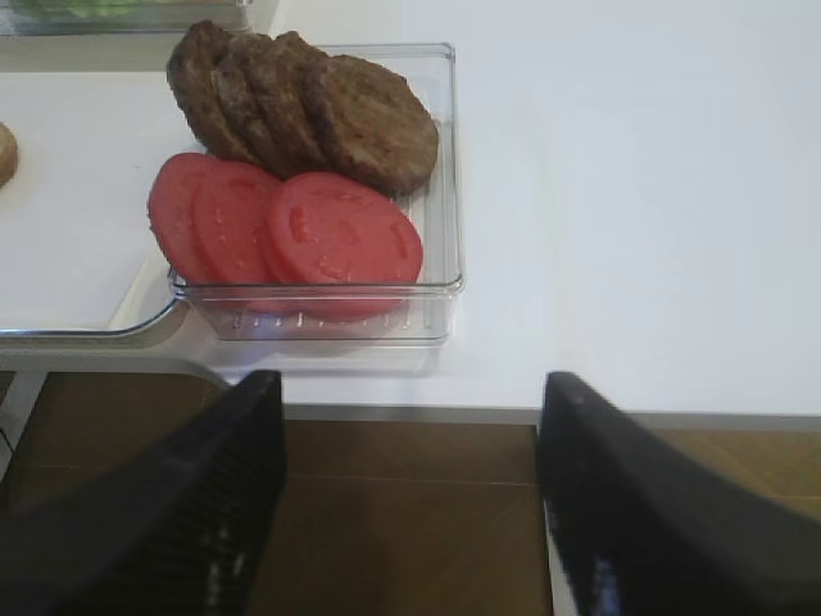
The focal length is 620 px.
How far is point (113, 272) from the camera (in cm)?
34.6
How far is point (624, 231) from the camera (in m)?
0.36
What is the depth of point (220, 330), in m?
0.31
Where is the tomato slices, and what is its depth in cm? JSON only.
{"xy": [285, 227], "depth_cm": 30.2}
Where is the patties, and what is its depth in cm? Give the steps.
Location: (311, 105)
Endpoints: (276, 38), (319, 169)
Size in the image = √((319 - 276)² + (169 - 38)²) = 138 px
True size ≈ 7.8 cm
Distance = focal length · true size / size in the image = 620 · 7.8 / 138 = 35.0 cm
